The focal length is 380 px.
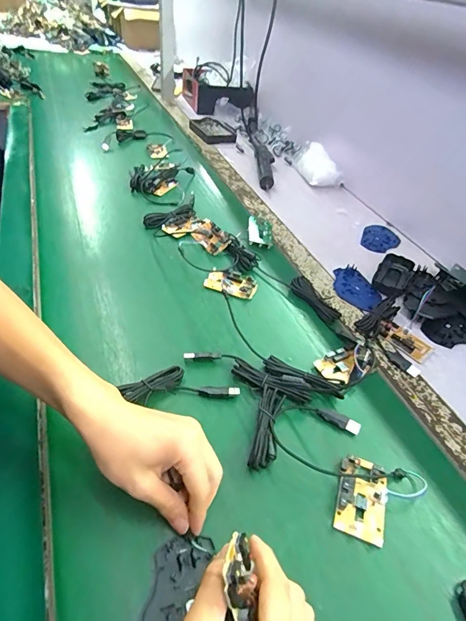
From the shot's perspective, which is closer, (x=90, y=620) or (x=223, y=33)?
(x=90, y=620)

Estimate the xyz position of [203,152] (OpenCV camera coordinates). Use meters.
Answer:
(-0.080, -0.424, 1.024)

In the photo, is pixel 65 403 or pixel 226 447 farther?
pixel 226 447

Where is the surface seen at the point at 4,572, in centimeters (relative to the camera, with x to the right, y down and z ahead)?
(-18.1, 20.7, 30.1)

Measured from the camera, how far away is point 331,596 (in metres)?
0.320

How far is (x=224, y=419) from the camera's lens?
0.431 meters

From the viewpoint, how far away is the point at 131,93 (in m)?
1.377

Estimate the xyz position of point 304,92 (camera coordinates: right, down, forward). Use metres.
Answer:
(0.205, -0.623, 1.088)

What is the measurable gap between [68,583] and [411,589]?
0.287m

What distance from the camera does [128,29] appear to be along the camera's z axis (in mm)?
2187

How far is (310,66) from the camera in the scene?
1.049 metres

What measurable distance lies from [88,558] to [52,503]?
6.1 cm

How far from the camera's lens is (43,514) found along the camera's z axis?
0.341 meters

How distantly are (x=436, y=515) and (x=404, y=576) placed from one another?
0.074 metres

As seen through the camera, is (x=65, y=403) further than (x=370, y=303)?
No

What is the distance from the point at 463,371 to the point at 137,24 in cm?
247.6

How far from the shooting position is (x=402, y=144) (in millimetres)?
894

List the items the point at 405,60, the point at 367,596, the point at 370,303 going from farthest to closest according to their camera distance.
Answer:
the point at 405,60 → the point at 370,303 → the point at 367,596

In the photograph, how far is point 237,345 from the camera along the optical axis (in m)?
0.521

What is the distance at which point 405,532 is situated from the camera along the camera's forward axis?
1.190ft

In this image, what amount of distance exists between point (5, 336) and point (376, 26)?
0.947m

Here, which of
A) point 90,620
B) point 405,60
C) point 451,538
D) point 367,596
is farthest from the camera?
point 405,60

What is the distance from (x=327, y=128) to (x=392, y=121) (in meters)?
0.214
